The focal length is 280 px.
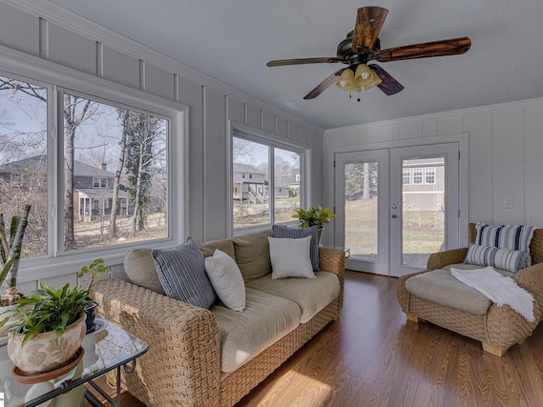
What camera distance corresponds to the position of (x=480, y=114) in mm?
3596

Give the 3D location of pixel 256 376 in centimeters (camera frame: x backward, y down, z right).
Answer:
(-176, 108, -10)

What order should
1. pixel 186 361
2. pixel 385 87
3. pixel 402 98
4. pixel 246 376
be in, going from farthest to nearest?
pixel 402 98
pixel 385 87
pixel 246 376
pixel 186 361

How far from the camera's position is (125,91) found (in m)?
2.06

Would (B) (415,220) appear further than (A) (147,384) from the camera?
Yes

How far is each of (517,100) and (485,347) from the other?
9.22ft

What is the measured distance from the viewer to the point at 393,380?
1897 mm

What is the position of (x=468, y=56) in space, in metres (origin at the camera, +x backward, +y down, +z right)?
(-2.27, -1.16, 1.55)

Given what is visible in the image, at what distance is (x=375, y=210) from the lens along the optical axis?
4315 mm

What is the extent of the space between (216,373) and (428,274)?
7.20 ft

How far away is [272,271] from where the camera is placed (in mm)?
2716

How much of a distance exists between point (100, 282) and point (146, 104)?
1.39 meters

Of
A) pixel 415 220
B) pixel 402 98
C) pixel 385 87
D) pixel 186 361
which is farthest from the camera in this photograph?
pixel 415 220

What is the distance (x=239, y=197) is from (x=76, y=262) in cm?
171

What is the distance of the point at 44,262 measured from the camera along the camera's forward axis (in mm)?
1715

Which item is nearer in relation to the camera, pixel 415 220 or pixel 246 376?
pixel 246 376

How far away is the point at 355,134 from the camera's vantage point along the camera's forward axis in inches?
176

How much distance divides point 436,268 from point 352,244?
1573mm

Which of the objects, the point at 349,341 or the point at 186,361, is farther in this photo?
the point at 349,341

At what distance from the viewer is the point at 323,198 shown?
4701 millimetres

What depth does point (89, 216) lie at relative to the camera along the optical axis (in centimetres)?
196

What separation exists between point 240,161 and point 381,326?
87.2 inches

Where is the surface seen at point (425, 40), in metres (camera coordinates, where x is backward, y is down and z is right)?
(-2.02, -1.15, 1.08)
